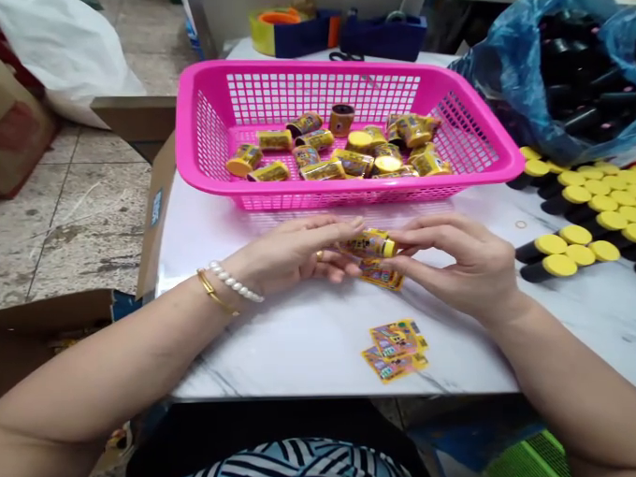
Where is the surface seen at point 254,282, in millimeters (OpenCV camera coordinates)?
(-52, 48, 243)

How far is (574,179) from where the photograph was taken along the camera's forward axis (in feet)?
1.297

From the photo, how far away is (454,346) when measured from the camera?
0.293m

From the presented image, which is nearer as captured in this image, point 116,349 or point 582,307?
point 116,349

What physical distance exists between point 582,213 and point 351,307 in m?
0.363

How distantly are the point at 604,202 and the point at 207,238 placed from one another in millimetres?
481

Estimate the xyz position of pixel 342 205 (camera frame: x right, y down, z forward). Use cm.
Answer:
(2.9, -5.2, 37.3)

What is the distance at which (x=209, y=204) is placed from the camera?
0.368m

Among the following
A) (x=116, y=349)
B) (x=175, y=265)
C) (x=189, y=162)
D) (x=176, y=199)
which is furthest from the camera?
(x=176, y=199)

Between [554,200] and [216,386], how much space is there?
1.655ft

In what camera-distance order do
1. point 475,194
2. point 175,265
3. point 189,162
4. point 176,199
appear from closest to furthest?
point 189,162
point 175,265
point 176,199
point 475,194

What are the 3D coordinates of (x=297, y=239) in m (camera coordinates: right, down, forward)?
(-0.016, 0.002, 0.240)

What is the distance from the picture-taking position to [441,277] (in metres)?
0.246

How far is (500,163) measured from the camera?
1.124 feet

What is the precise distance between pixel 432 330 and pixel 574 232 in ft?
0.737

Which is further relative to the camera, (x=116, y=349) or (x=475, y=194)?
(x=475, y=194)

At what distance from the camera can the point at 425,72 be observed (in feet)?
1.396

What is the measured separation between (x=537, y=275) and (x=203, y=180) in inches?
15.51

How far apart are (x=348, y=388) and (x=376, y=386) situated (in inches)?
1.04

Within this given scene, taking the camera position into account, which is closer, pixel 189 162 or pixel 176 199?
pixel 189 162

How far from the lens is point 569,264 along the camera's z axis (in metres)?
0.316

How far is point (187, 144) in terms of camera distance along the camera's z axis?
29.8 centimetres

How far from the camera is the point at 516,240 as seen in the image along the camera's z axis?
0.379m
